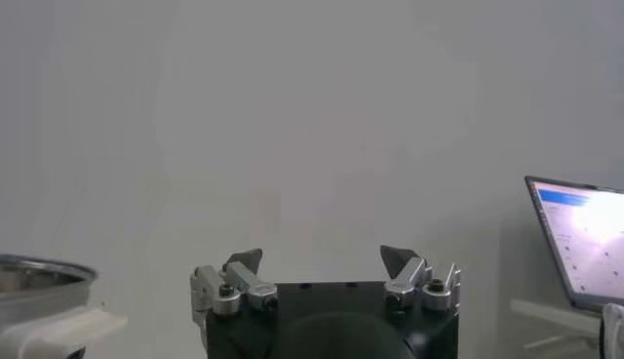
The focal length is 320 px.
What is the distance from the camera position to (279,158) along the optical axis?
61.7 cm

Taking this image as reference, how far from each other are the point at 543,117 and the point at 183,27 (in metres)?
0.793

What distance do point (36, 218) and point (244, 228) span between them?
0.347 m

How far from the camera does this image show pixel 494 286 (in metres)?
0.666

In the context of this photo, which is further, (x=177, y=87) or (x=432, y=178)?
(x=432, y=178)

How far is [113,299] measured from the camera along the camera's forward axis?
0.556 metres

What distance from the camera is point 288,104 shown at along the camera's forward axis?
61.9 centimetres

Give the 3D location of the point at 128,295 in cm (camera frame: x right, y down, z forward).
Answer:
(-32.7, 19.3, 56.0)

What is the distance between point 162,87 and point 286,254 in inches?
14.89

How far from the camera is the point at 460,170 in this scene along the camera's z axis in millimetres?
688

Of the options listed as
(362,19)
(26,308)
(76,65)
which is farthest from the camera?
(362,19)

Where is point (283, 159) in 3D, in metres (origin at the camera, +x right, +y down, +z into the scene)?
(-0.060, -0.049, 0.618)

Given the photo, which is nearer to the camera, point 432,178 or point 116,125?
point 116,125

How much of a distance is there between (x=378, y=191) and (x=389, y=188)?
24 mm

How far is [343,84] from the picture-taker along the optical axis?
2.105 ft

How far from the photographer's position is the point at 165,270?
0.572m

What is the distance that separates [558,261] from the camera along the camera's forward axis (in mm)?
557
